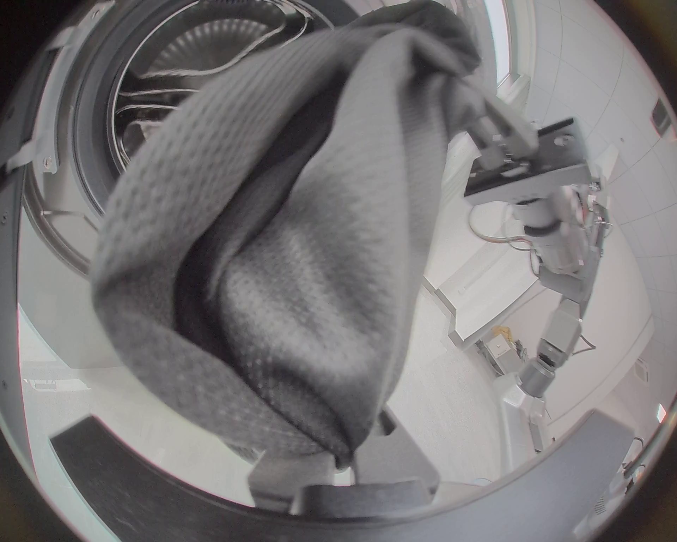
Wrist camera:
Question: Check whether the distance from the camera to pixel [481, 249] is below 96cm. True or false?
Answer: false

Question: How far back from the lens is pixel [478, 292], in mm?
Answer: Somewhere near 1951mm.

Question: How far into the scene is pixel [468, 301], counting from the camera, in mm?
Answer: 1990mm.

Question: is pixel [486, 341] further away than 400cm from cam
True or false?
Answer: false

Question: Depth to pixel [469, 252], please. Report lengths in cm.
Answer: Estimated at 187.4cm.

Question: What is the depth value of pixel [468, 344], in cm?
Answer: It's roughly 142.6cm from the lens.

